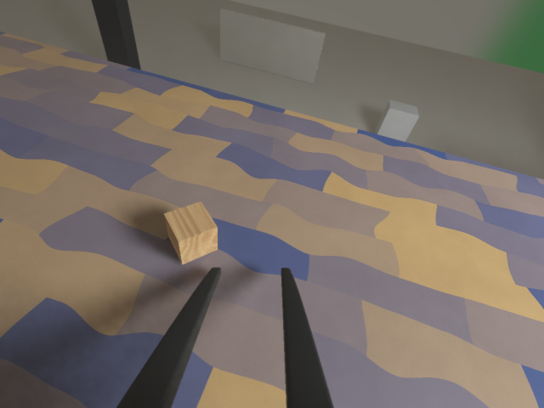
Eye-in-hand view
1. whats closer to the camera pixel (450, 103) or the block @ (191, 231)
the block @ (191, 231)
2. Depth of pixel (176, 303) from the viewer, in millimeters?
145 millimeters
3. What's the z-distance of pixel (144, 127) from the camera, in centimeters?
25.3 centimeters
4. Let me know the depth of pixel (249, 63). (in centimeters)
229.1 centimeters
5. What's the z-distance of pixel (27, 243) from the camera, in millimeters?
158 millimeters
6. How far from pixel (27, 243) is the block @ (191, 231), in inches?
3.8 inches
